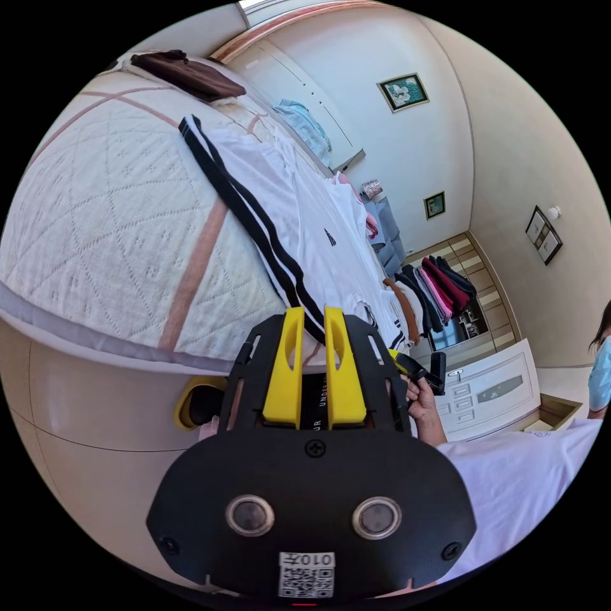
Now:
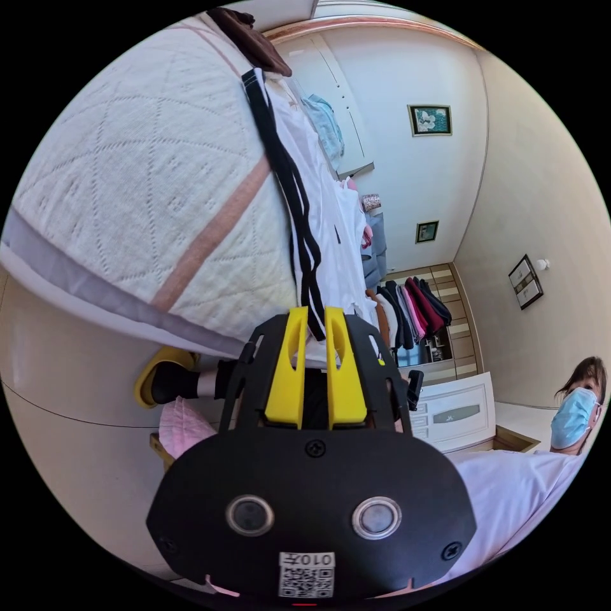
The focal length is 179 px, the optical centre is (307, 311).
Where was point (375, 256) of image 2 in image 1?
[390, 242]
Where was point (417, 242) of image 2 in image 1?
[429, 217]
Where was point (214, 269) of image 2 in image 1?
[200, 310]
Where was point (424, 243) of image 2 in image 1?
[436, 217]
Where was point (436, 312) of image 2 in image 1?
[459, 288]
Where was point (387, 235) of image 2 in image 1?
[397, 217]
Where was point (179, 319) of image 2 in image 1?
[185, 355]
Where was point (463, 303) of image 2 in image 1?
[488, 270]
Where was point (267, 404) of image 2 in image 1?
on the gripper
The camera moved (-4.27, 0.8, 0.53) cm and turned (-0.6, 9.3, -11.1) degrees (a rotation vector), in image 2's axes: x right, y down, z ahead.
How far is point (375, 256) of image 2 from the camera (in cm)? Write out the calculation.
In image 1: (390, 242)
Lens distortion: too large to triangulate
Depth by eye ≈ 354.8 cm
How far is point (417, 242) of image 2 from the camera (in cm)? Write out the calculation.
In image 1: (429, 217)
Lens distortion: too large to triangulate
Depth by eye ≈ 351.7 cm
